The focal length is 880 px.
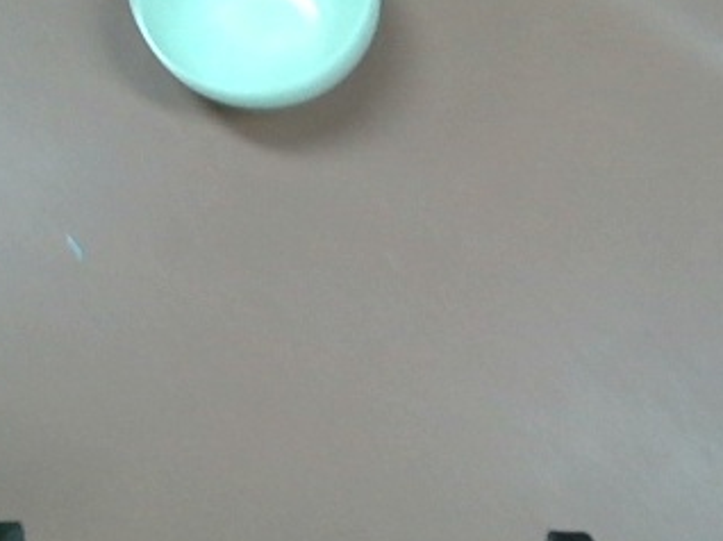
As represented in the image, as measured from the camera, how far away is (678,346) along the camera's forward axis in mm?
520

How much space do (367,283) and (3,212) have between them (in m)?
0.212

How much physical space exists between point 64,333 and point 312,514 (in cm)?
17.1

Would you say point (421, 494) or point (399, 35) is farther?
point (399, 35)

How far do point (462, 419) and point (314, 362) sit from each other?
8.9 cm

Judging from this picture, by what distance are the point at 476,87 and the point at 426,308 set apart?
0.138 metres

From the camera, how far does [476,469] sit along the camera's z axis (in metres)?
0.499

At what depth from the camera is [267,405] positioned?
0.495m

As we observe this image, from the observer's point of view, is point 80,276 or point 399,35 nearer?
point 80,276

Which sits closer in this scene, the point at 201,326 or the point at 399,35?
the point at 201,326

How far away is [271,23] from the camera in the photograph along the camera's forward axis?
0.514 metres

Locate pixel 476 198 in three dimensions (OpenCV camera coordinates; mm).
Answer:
(67, -43, 522)

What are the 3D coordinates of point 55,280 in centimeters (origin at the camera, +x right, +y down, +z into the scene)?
(-17.3, 0.6, 49.5)

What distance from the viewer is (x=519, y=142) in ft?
1.737

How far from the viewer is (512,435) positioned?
50.4cm

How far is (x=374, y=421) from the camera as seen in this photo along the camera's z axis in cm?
49.8

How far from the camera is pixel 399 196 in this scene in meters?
0.518

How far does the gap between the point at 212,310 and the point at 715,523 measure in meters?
0.309

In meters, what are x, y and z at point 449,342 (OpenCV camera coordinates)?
(0.050, 0.041, 0.508)

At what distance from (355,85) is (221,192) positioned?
0.103 metres

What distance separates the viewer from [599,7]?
54.7cm
